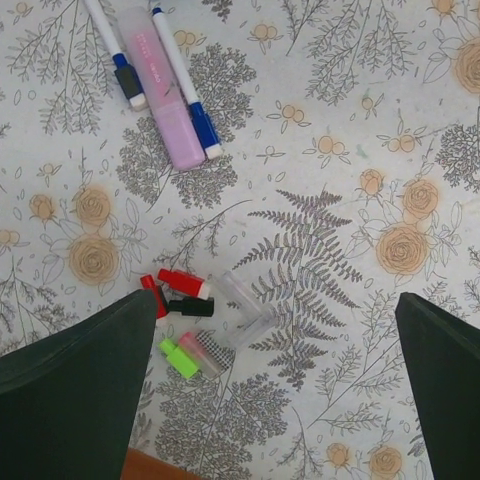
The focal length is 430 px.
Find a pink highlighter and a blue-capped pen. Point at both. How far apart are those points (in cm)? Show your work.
Pink highlighter: at (145, 49), depth ≈ 30.0 cm
Blue-capped pen: at (201, 120), depth ≈ 30.8 cm
Gap in the image plane ≈ 6.2 cm
Depth gap = 30.8 - 30.0 = 0.8 cm
Distance = √(gap in the image plane² + depth gap²) = √(6.2² + 0.8²) = 6.3 cm
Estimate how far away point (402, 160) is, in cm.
32.2
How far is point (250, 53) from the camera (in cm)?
31.4
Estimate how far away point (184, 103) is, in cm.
31.3
